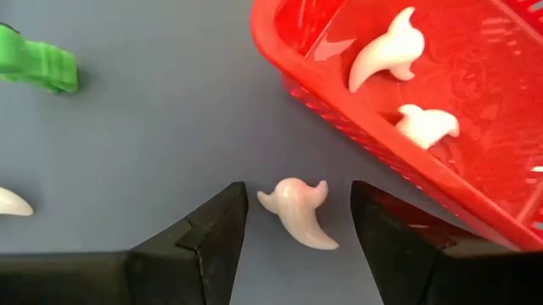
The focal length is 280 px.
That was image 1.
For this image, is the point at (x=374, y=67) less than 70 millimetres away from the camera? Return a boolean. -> False
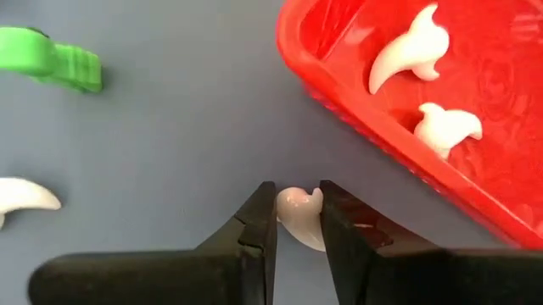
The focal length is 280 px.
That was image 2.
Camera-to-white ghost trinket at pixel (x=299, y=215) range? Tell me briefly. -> Estimated at 99 millimetres.
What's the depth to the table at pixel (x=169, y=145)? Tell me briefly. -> Depth: 100 millimetres.
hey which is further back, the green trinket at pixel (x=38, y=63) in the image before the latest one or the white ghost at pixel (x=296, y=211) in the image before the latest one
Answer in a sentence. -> That's the white ghost.
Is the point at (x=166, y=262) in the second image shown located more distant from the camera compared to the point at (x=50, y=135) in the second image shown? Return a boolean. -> False
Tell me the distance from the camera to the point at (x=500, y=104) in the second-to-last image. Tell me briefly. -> Depth: 121 millimetres.
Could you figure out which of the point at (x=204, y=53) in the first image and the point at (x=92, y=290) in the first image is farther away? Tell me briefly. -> Looks like the point at (x=204, y=53) in the first image.
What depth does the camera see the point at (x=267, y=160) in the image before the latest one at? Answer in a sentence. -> I'd say 111 millimetres.
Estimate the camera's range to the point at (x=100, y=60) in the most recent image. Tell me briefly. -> 95 millimetres from the camera.
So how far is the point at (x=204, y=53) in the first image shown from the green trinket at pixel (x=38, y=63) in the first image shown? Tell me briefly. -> About 51 millimetres apart.
